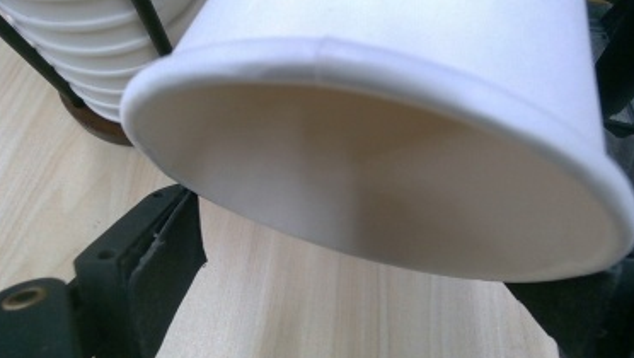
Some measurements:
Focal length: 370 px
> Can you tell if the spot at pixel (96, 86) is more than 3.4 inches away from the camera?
yes
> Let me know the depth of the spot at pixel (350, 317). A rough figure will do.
approximately 7 inches
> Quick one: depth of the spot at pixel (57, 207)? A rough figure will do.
approximately 7 inches
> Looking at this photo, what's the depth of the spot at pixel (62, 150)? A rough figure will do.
approximately 8 inches
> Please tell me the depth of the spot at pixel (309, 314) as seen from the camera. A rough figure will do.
approximately 7 inches
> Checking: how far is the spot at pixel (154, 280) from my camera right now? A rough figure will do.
approximately 3 inches
